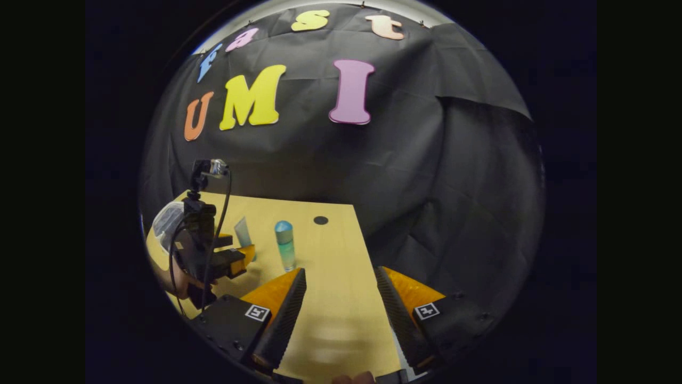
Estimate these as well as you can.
viewer distance to point (323, 229) - 53.7 cm
viewer distance to point (235, 111) - 55.8 cm
viewer distance to point (205, 153) - 61.9 cm
viewer distance to point (274, 304) - 7.4 cm
viewer distance to point (357, 273) - 36.8 cm
